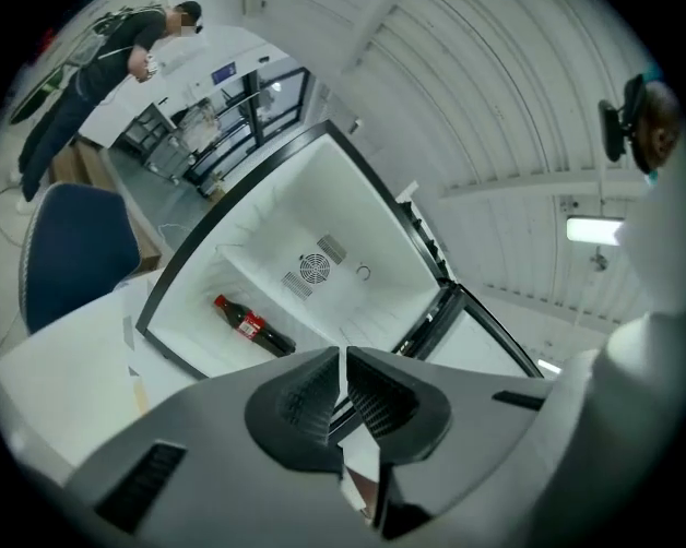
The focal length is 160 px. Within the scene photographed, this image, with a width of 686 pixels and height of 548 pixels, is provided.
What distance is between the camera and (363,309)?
0.463 m

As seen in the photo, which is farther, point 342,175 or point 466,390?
point 342,175

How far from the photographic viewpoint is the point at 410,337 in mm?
301

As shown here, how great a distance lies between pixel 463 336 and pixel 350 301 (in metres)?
0.305

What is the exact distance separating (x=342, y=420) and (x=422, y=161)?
232.1cm

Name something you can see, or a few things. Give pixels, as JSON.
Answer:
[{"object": "person", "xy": [104, 70]}]

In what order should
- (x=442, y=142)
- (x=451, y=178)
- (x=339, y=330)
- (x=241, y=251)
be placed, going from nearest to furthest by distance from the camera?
1. (x=241, y=251)
2. (x=339, y=330)
3. (x=442, y=142)
4. (x=451, y=178)

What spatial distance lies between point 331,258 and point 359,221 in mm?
146

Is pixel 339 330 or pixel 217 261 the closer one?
pixel 217 261

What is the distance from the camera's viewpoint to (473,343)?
0.903ft

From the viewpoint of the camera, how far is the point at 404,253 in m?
0.319

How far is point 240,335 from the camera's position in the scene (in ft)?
1.134

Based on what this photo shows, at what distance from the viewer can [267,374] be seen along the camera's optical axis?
0.066m

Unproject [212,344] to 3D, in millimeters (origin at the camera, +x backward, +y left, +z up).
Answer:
(-252, 247, -136)

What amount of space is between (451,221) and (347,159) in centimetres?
235.5

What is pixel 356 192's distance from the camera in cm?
26.4

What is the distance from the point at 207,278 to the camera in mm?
276

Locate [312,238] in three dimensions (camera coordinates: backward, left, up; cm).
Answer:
(-41.8, 7.8, 9.2)
